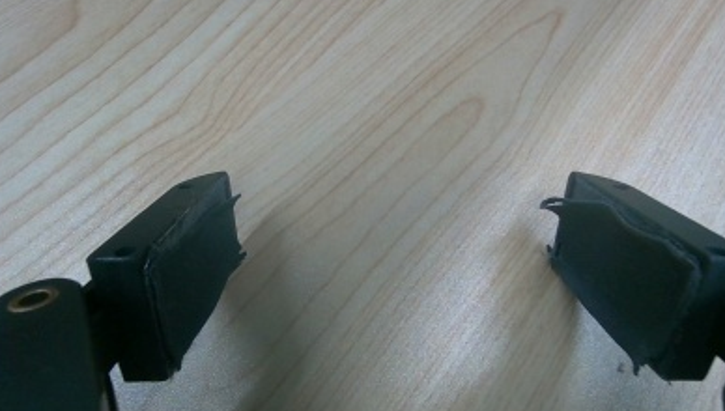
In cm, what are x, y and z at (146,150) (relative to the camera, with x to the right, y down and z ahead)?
(-6.1, -1.6, 11.4)

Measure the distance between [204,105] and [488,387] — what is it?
10.8cm

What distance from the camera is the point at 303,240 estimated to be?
0.104 meters

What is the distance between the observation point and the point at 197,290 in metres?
0.077

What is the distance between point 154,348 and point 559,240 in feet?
0.282

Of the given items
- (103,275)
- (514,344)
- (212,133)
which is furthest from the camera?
(212,133)

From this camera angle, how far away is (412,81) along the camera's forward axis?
124 millimetres

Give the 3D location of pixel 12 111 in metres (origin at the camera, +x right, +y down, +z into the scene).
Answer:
(-0.104, -0.028, 0.120)

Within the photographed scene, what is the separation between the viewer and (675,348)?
0.063 meters

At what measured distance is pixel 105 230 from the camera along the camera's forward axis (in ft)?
0.347

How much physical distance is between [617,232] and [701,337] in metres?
0.020

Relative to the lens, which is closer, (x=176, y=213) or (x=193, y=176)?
(x=176, y=213)

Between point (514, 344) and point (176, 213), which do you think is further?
point (514, 344)

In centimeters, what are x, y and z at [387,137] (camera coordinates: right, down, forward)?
(0.7, -2.0, 11.6)

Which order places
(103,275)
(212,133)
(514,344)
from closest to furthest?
(103,275), (514,344), (212,133)

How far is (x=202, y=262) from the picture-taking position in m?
0.079

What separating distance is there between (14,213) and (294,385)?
0.088 m

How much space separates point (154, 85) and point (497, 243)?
0.111 meters

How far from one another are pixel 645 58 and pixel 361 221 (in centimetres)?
10.7

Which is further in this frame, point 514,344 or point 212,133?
point 212,133

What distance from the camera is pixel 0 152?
0.375ft

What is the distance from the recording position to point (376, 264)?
102 millimetres

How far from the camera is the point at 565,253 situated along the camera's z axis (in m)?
0.092
